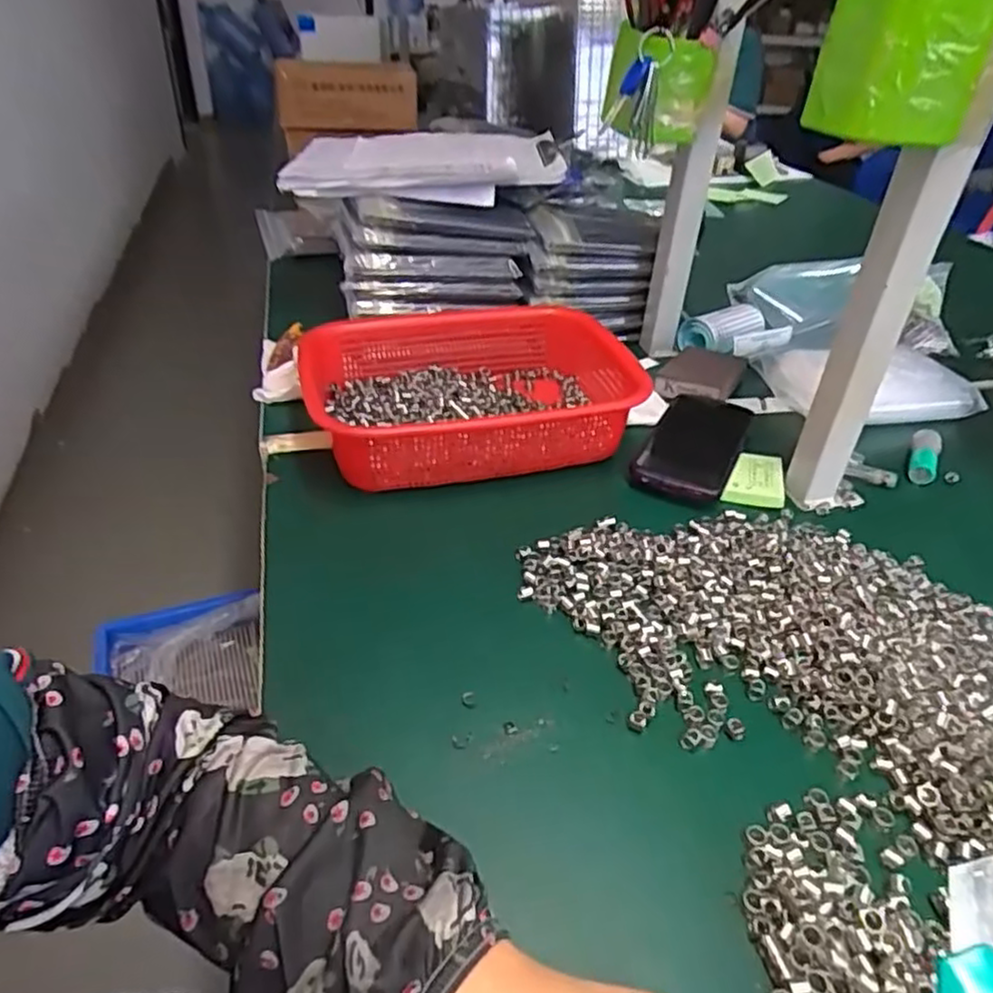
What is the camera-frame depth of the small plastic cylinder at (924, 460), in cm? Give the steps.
Opposite edges: (929, 428), (919, 485)
Real size parallel to the image plane ≈ 5.2 cm
Size in pixels = √((929 - 919)² + (485 - 428)²) = 58 px
Focal length ≈ 700 px
Depth = focal length × real size / size in pixels = 700 × 5.2 / 58 = 62.8 cm
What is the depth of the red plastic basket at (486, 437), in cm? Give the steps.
Opposite edges: (307, 414), (652, 382)
Real size parallel to the image plane ≈ 31.5 cm
Size in pixels = √((652 - 307)² + (414 - 382)²) = 346 px
Depth = focal length × real size / size in pixels = 700 × 31.5 / 346 = 63.7 cm
